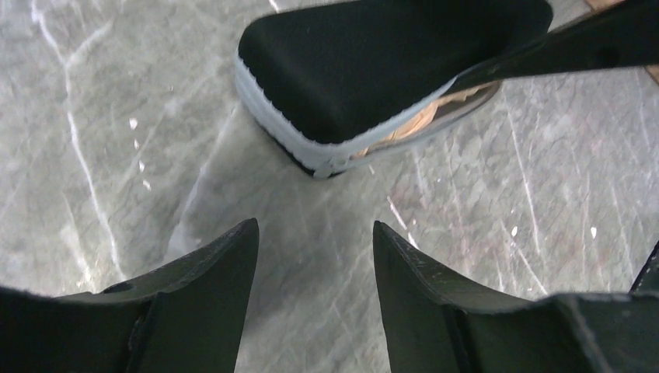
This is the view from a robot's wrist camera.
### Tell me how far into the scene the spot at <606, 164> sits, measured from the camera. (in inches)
12.8

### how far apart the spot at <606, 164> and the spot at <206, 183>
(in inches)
14.5

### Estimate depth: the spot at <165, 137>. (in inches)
6.4

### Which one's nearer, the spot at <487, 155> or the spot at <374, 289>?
spot at <374, 289>

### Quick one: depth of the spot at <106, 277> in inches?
5.7

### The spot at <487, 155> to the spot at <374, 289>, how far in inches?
5.5

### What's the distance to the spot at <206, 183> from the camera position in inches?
6.6

